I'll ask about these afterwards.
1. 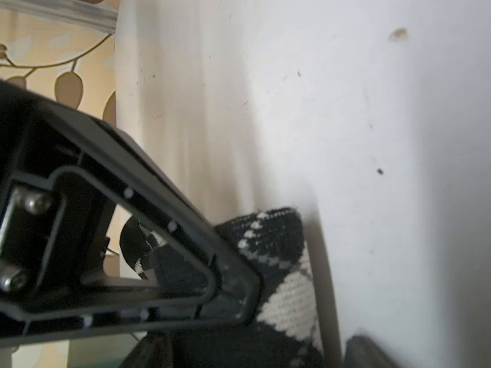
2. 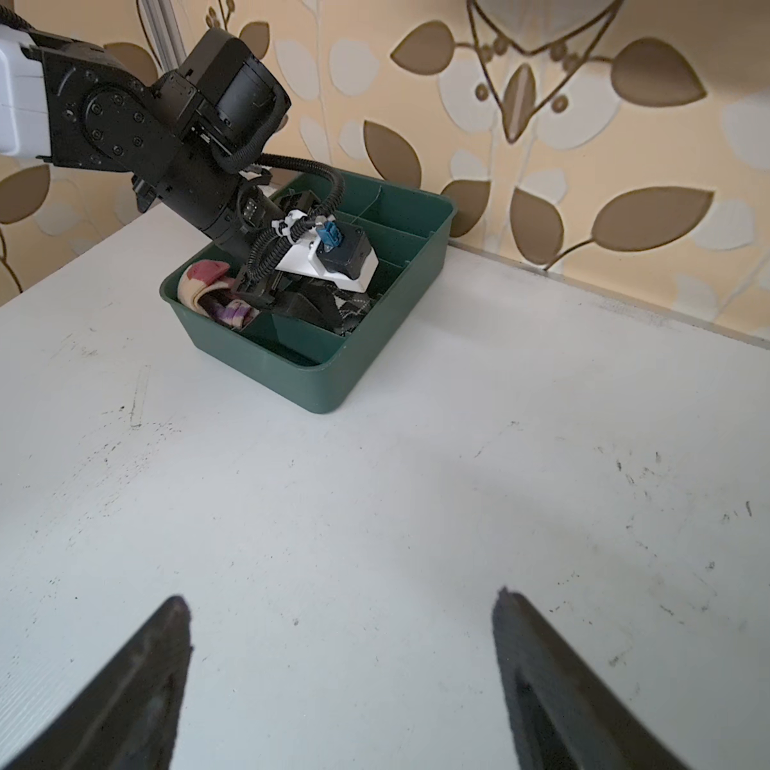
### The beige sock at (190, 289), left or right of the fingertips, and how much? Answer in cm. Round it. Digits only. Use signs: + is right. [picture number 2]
-16

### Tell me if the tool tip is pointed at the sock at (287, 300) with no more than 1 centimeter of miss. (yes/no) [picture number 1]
no

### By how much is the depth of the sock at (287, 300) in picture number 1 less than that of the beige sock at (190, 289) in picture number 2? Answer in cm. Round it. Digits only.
37

